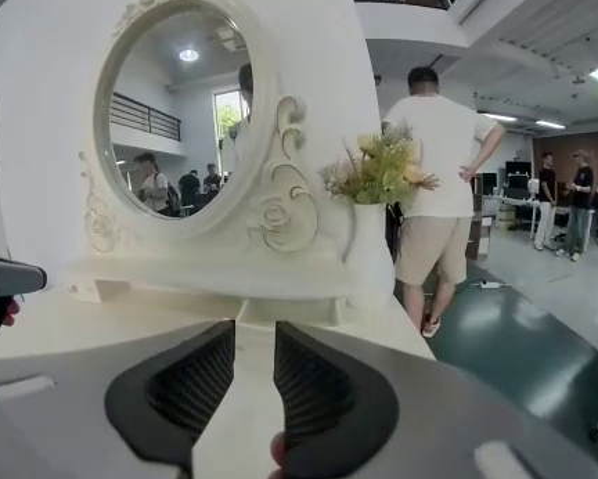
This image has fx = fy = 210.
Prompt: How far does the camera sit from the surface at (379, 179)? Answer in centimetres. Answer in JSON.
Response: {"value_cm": 35.2}

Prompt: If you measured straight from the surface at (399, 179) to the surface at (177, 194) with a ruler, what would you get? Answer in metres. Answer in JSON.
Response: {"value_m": 0.484}

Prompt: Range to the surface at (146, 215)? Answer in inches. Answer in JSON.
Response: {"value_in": 17.5}

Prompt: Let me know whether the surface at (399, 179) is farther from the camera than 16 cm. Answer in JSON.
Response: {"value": true}

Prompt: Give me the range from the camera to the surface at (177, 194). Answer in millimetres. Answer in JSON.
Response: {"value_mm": 453}

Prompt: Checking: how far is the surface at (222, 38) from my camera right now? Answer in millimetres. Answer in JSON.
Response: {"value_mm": 339}

